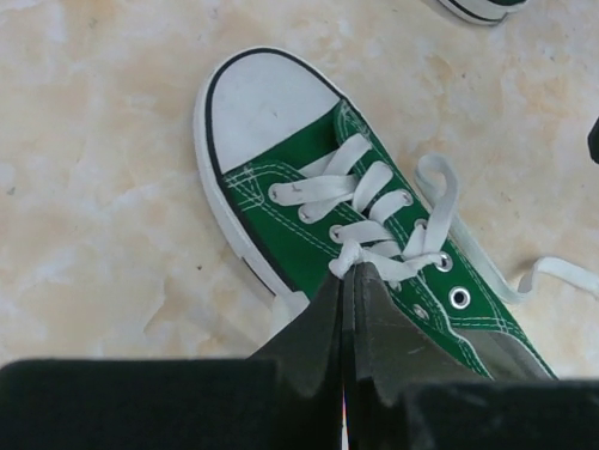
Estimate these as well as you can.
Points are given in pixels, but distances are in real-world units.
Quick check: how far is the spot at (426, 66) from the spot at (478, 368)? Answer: 18.8 cm
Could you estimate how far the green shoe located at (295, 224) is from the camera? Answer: 24.5 cm
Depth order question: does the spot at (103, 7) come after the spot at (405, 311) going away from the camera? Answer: Yes
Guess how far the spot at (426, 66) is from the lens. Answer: 31.9 cm
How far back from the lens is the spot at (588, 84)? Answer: 33.8 cm
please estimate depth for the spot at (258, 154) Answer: 24.5 cm
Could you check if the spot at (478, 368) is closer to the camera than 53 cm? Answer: Yes
